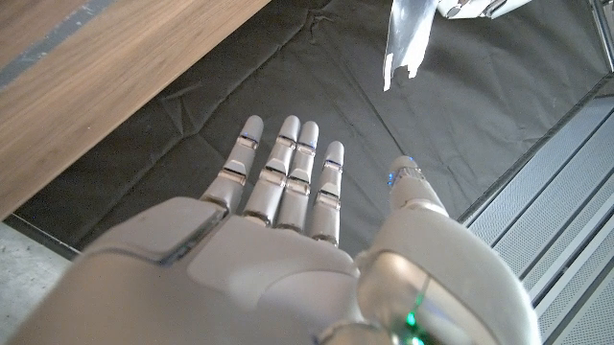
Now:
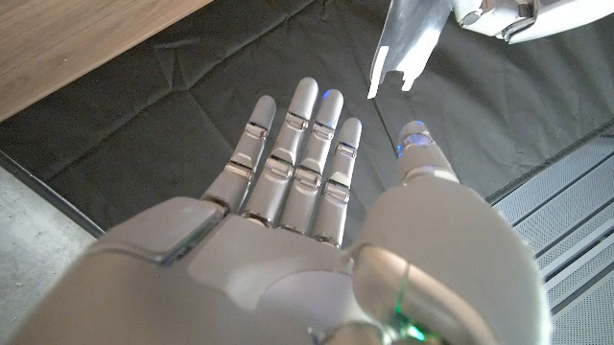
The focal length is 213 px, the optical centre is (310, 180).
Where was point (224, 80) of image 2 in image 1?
[230, 116]
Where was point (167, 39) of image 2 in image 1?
[171, 91]
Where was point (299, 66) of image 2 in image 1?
[297, 89]
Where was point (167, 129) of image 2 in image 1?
[183, 173]
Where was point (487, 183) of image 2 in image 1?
[496, 164]
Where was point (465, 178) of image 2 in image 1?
[475, 164]
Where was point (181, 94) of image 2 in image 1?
[192, 138]
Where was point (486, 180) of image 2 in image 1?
[495, 162]
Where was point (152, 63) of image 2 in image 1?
[162, 115]
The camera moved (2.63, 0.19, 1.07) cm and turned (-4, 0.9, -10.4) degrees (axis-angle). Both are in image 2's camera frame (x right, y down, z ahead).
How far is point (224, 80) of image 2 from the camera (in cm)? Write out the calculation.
In image 1: (230, 116)
Lens distortion: small, but non-square pixels can throw off triangulation
Estimated depth ≈ 46.9 cm
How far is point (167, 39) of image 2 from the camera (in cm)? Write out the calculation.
In image 1: (171, 91)
Lens distortion: small, but non-square pixels can throw off triangulation
Estimated depth ≈ 43.1 cm
